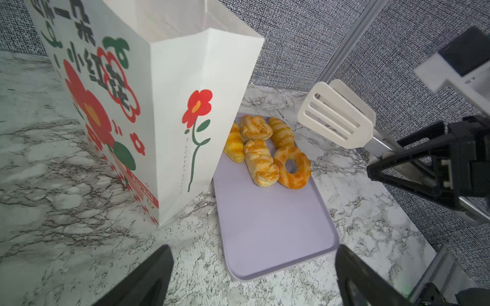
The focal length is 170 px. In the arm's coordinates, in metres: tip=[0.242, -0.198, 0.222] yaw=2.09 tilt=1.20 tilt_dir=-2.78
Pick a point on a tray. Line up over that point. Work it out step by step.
Tray: pixel (265, 225)
Spot straight below the gripper: (193, 291)
Gap right in the picture: about 0.119 m
Gap up in the picture: about 0.103 m
Picture right, in the arm's axes = (cos(yaw), sin(yaw)) = (cos(2.09), sin(2.09)) = (-0.496, 0.868)
Picture up, in the arm's axes = (-sin(yaw), cos(yaw)) = (-0.868, -0.496)
Move = gap right * picture right + gap up * picture up = 0.119 * (-0.496, 0.868) + 0.103 * (-0.868, -0.496) = (-0.148, 0.052) m
New position = tip + move = (0.242, -0.198) + (-0.148, 0.052) = (0.094, -0.146) m
Distance to move = sqrt((-0.148)^2 + 0.052^2) = 0.157 m
Already lined up (within 0.02 m)? 0.157 >= 0.02, so no
